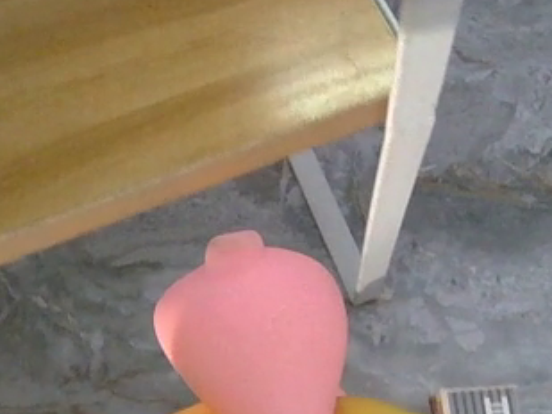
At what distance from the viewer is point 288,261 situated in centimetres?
9.1

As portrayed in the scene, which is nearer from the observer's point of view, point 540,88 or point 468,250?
point 468,250

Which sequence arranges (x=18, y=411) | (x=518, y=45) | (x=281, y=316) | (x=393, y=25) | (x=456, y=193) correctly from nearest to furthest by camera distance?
(x=281, y=316)
(x=393, y=25)
(x=18, y=411)
(x=456, y=193)
(x=518, y=45)

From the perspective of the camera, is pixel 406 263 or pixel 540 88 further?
pixel 540 88

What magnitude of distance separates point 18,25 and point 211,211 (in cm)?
16.4

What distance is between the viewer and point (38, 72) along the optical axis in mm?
152

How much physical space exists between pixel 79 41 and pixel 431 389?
0.20m

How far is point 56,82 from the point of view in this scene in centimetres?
15.1

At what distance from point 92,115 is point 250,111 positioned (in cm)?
3.4

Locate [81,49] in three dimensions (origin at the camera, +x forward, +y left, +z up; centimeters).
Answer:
(15.4, 4.3, 3.5)

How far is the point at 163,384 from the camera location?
28.5 centimetres

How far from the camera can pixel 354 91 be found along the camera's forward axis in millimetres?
147

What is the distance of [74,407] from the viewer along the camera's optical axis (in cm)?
28.2

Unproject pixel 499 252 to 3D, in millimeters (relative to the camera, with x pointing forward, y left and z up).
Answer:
(299, -96, -19)

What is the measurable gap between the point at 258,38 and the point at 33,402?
0.651 feet

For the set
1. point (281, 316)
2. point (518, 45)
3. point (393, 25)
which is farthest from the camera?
point (518, 45)

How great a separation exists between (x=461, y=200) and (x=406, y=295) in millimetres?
51

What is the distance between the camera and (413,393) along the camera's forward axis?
0.912 feet

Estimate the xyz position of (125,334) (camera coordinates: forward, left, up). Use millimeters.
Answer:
(293, 62, -53)

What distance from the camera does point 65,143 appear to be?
14.5cm

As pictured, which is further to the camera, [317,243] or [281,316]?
[317,243]

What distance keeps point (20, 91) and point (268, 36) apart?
2.18 inches

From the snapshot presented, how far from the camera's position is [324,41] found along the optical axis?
0.500ft
